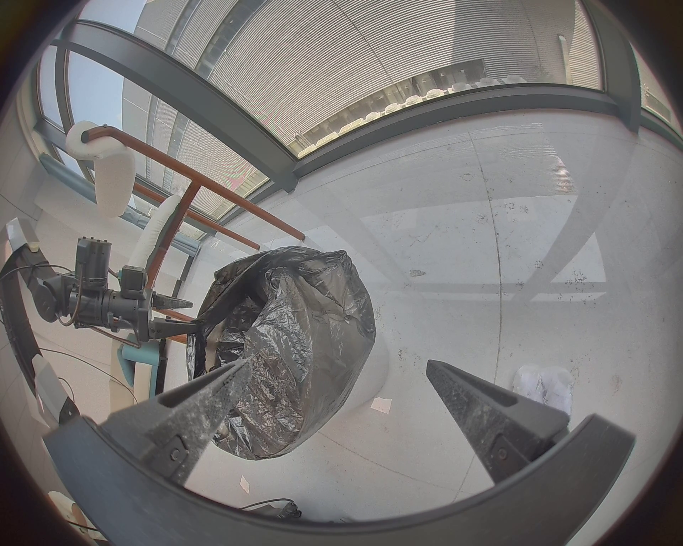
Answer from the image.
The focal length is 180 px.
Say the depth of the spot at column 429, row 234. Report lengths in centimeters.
approx. 36.5 cm
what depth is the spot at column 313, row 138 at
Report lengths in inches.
approx. 28.0 in
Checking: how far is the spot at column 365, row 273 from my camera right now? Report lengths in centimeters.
approx. 43.2 cm
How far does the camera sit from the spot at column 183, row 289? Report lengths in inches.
approx. 67.1 in
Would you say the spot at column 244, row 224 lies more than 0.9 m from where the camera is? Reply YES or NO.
YES
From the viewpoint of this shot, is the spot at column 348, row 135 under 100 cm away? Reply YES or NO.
YES
